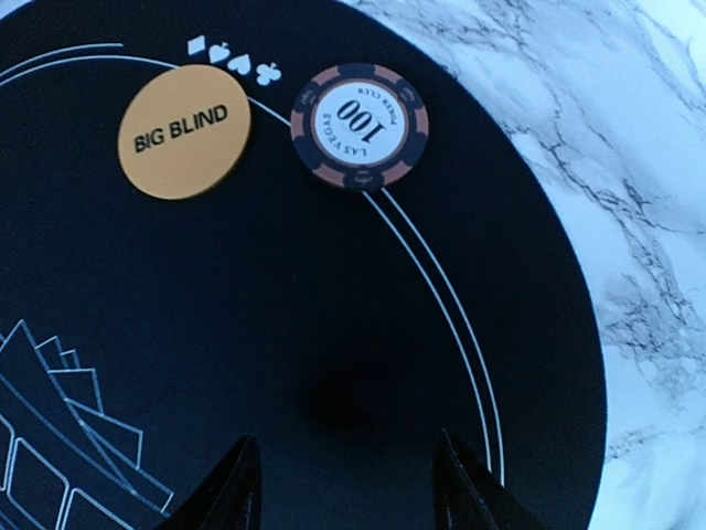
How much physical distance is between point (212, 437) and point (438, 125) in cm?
12.8

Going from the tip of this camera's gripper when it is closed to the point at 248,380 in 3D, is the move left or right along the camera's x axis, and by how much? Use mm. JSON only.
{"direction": "left", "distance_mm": 31}

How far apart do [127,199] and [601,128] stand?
18.0 cm

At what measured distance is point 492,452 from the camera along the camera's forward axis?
11.4 centimetres

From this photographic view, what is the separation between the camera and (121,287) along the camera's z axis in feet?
0.375

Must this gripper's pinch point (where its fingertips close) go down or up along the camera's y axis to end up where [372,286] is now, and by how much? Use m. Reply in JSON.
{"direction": "up", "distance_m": 0.044}

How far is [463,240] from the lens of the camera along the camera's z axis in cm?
11.6

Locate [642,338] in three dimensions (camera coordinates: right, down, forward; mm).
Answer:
(120, 30, 118)

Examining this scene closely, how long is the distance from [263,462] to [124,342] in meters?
0.062

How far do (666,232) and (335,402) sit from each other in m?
0.149

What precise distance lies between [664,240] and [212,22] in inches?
7.90

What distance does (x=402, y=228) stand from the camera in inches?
4.56

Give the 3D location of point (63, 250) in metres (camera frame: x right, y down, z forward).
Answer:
(-0.104, -0.004, 0.114)

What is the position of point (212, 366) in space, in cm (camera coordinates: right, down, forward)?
(-4.2, 3.3, 11.4)

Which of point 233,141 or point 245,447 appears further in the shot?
point 233,141

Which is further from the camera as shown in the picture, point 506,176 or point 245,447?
point 506,176

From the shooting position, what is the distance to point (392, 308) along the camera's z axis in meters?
0.115

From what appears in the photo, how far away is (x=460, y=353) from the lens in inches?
4.51

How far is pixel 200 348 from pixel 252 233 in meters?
0.040

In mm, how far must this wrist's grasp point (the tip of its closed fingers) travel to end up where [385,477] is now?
31

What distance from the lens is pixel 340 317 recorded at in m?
0.115

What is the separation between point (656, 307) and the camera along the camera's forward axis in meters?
0.118

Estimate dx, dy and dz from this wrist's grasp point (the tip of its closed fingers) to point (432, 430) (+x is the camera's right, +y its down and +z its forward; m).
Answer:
(0.028, 0.003, 0.020)

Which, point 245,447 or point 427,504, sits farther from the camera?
point 427,504

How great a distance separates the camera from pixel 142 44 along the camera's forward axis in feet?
0.386
